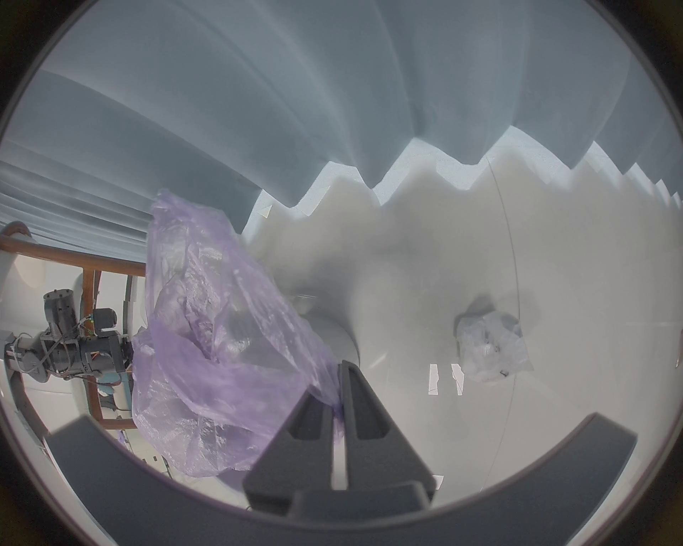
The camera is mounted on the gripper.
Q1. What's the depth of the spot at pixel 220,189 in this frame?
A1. about 36.4 cm

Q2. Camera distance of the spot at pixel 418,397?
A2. about 24.3 cm

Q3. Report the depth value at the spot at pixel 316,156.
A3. about 32.4 cm

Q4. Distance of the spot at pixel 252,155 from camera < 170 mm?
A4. no

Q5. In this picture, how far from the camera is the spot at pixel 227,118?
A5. about 18.7 cm

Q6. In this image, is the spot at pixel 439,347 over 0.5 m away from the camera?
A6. no

